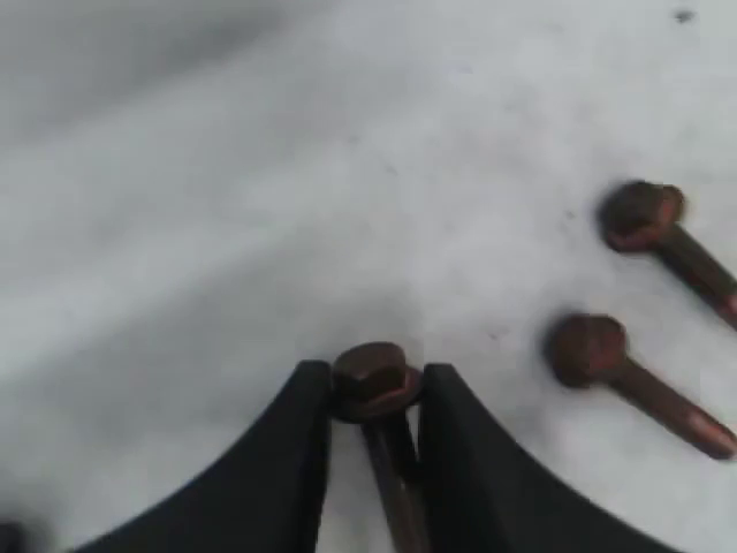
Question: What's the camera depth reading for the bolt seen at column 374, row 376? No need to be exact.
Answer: It's roughly 0.11 m from the lens.

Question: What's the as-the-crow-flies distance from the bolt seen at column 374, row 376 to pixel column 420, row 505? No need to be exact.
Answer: Approximately 0.03 m.

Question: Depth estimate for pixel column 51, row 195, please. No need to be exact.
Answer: Depth: 0.11 m.

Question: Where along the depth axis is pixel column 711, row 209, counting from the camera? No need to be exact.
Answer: That's 0.16 m.

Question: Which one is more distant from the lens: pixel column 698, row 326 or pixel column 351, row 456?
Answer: Pixel column 698, row 326 sits farther back.

